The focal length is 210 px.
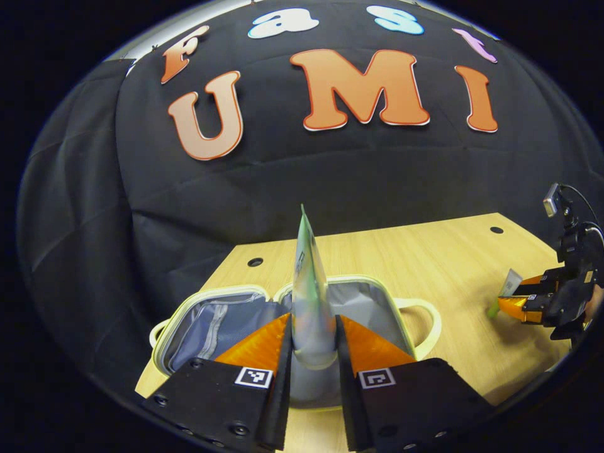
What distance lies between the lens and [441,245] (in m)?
0.521

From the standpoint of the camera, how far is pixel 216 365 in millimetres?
62

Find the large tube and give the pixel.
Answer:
(309, 296)

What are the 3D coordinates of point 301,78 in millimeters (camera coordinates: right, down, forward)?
(-11, -474, 421)

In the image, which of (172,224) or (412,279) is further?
(172,224)

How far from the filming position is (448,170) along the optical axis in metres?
0.521

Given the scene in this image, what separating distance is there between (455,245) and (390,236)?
0.760 feet

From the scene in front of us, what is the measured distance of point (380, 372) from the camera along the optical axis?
0.189 ft

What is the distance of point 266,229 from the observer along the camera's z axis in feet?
2.392

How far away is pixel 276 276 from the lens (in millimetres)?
578

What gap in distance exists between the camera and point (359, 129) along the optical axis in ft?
1.652

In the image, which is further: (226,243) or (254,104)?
(226,243)

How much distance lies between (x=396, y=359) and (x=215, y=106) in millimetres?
732

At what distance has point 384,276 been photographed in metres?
0.475

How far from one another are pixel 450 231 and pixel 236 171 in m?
0.776

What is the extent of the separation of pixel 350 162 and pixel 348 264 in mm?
346

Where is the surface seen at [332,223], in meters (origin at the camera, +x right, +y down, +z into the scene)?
(0.105, -0.011, 0.685)

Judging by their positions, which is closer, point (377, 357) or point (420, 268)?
point (377, 357)
